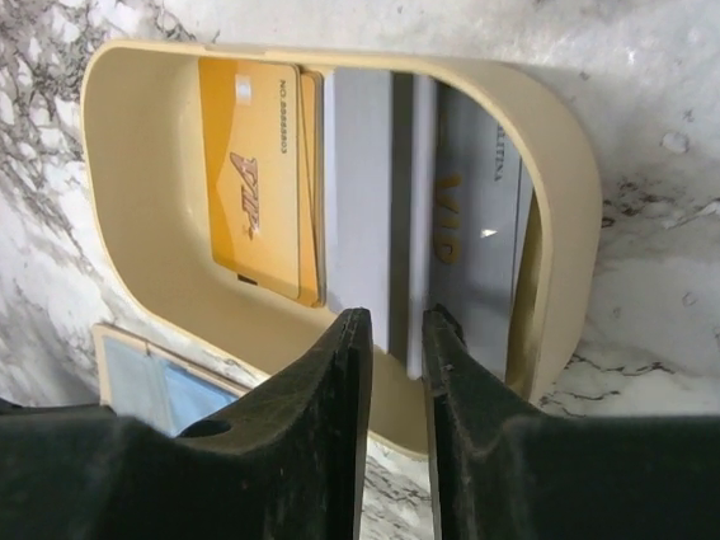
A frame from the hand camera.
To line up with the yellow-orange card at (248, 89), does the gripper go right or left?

left

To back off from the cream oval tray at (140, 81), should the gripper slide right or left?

right

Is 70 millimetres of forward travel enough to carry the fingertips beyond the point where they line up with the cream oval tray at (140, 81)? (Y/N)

N

